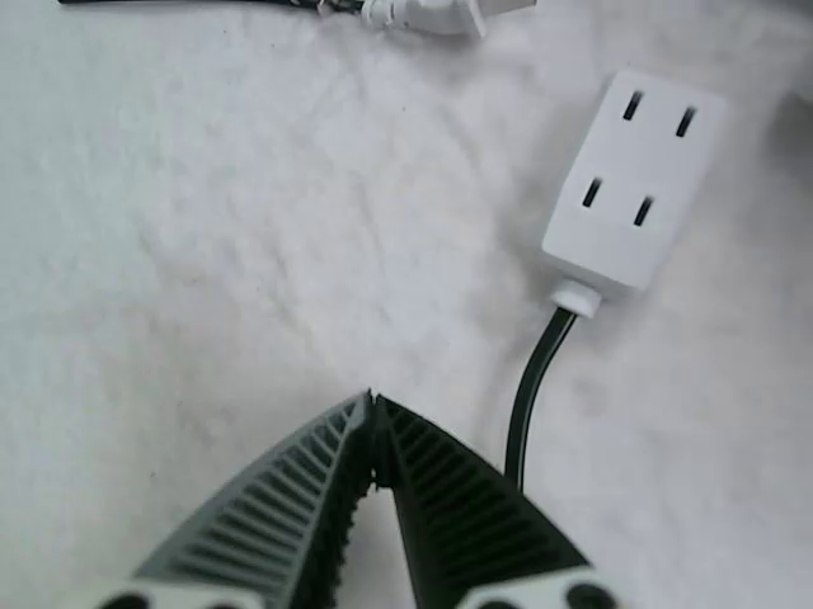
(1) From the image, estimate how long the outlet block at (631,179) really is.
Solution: around 0.045 m
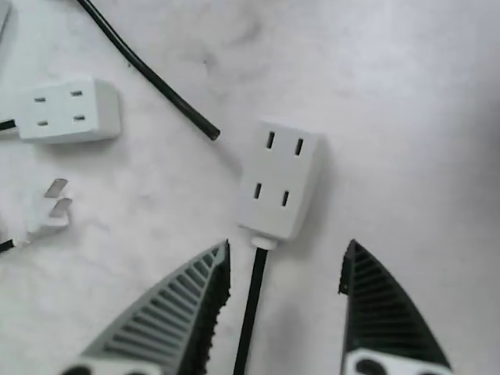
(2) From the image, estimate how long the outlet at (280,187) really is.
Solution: around 0.045 m
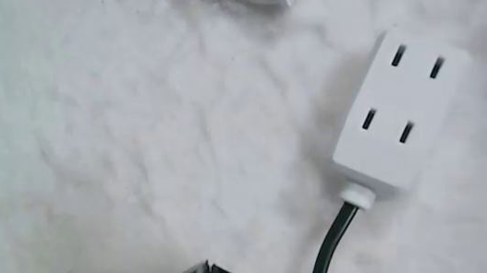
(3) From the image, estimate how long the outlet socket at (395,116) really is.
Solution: around 0.044 m
